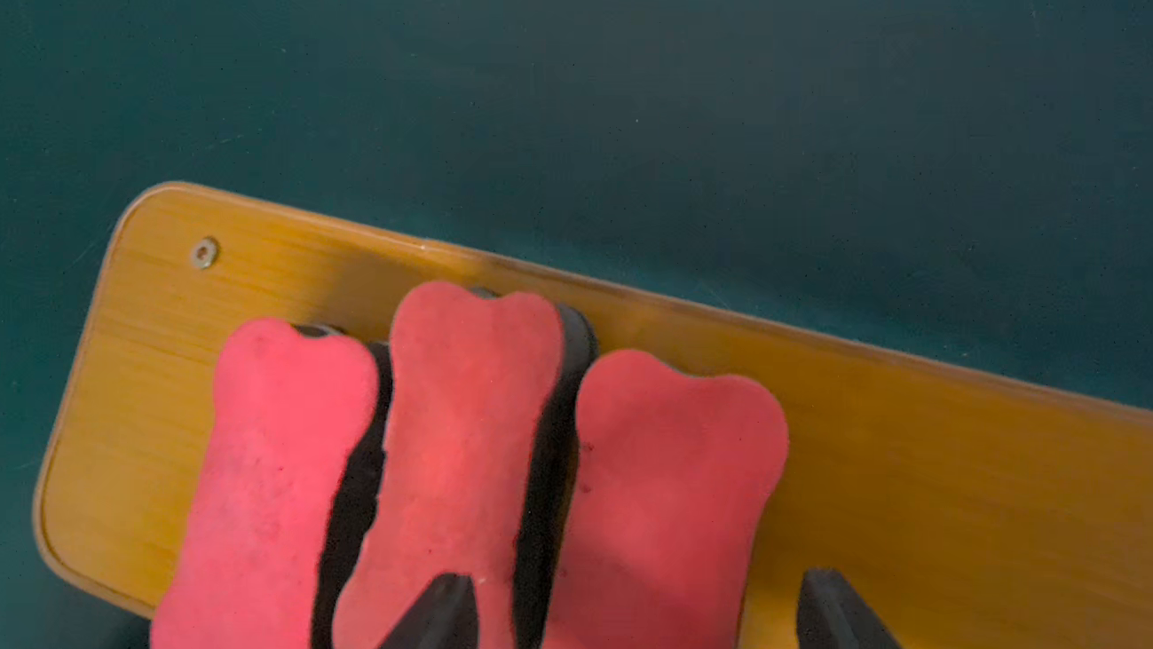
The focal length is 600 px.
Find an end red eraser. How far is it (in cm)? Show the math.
Location: (659, 522)
Opposite edges: (557, 571), (742, 605)
Apparent size = √((742 - 557)² + (605 - 571)²) = 188 px
Actual size ≈ 3.2 cm
Distance = focal length · actual size / apparent size = 600 · 3.2 / 188 = 10.2 cm
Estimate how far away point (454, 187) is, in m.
0.311
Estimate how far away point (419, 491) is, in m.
0.112
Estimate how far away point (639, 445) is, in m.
0.105
